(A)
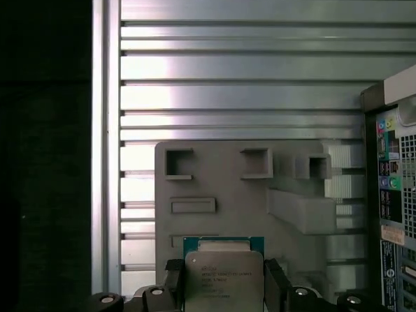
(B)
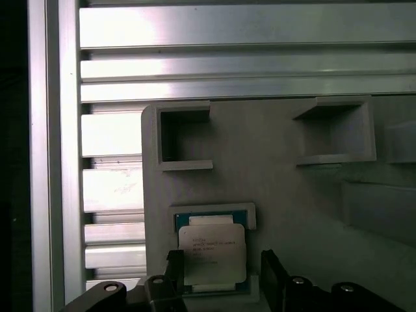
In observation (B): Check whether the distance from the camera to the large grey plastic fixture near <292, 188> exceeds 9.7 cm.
Yes

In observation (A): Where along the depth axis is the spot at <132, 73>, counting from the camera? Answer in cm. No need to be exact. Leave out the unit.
36

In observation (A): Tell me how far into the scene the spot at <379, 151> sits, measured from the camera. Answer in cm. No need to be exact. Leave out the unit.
35

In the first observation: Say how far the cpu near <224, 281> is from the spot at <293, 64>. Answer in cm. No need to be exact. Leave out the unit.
31

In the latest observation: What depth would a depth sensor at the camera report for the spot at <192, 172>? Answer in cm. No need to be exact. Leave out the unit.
18

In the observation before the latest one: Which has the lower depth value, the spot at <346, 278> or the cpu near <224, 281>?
cpu near <224, 281>

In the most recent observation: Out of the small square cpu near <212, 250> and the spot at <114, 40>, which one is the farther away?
spot at <114, 40>

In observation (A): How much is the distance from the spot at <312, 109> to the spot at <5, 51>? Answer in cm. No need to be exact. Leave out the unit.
136

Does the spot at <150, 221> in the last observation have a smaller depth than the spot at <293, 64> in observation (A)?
Yes

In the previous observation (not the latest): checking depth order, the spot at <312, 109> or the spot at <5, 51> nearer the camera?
spot at <312, 109>

